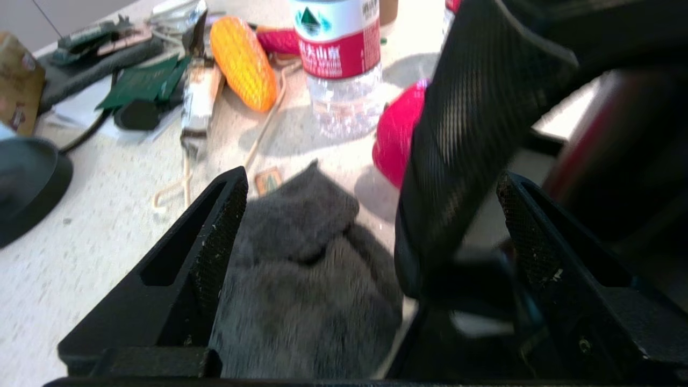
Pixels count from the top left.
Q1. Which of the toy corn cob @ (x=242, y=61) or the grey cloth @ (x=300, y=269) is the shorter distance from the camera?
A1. the grey cloth

